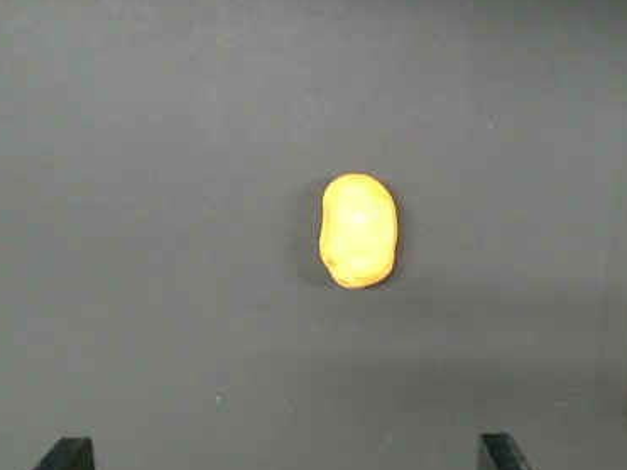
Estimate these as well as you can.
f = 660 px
(1) Any idea how far point <105, 76> is from the potato seen at <359, 232>?
Solution: about 10.1 in
(2) Let me know the depth of point <619, 53>.
Solution: about 21.3 in
